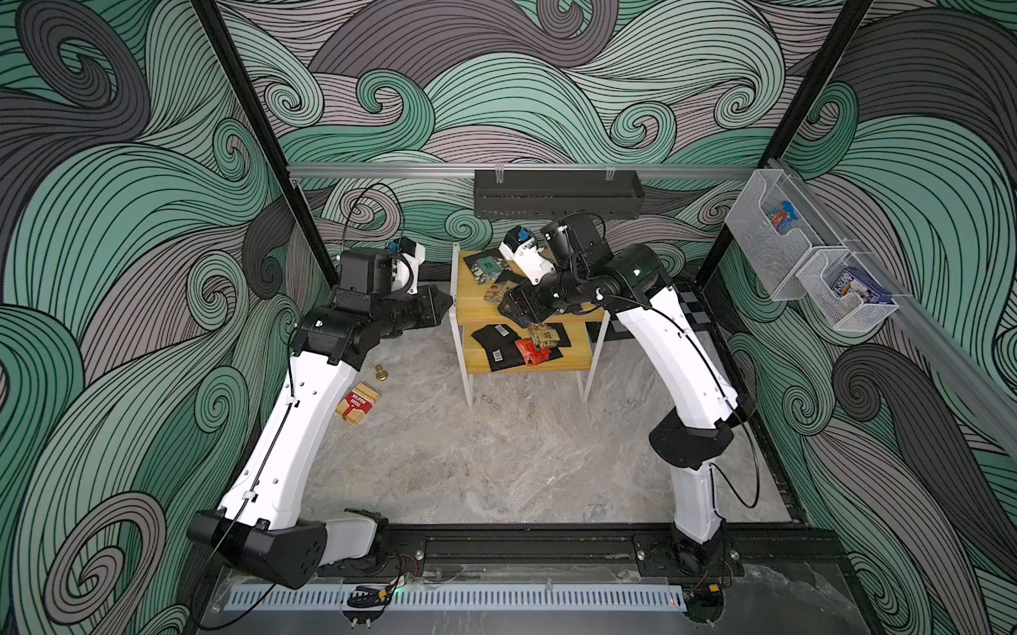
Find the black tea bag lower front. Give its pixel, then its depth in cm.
(508, 355), 86.0 cm
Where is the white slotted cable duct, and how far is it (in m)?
(574, 595), 0.710 m
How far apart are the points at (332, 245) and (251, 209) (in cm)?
30.1
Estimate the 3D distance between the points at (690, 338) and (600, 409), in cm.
52.6
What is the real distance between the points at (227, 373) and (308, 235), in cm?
46.7
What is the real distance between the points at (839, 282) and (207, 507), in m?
1.257
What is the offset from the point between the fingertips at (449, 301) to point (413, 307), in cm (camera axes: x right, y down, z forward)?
-4.1, 1.3, -11.0
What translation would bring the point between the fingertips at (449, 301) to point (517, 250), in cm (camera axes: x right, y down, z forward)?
12.0, -7.5, -10.6
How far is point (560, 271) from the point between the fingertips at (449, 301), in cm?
22.6
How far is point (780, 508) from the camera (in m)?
0.806
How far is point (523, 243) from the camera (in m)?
0.595
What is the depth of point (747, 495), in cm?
82.5
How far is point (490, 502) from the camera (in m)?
0.817
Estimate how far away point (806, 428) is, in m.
0.856
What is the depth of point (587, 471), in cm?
85.8
